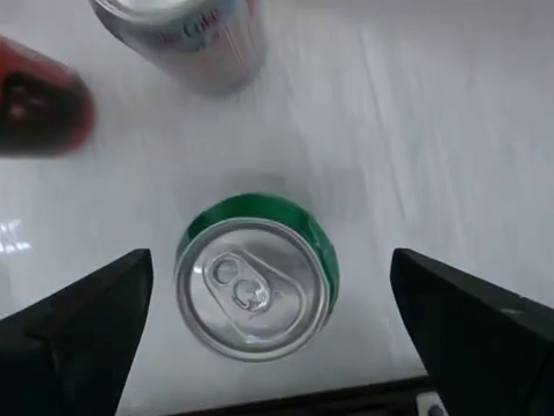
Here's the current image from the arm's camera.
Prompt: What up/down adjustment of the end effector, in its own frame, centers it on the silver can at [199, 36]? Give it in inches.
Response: In the gripper's frame, the vertical correction needed to align with the silver can at [199, 36] is 2.6 inches up.

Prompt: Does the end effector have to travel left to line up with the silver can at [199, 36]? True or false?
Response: True

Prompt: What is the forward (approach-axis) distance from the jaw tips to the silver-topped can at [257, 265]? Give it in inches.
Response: Along the tool axis, the silver-topped can at [257, 265] sits beyond the tool tip by 1.3 inches.

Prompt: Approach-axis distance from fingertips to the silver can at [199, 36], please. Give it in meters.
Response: Along where the gripper points, the separation between its tips and the silver can at [199, 36] is 0.053 meters.

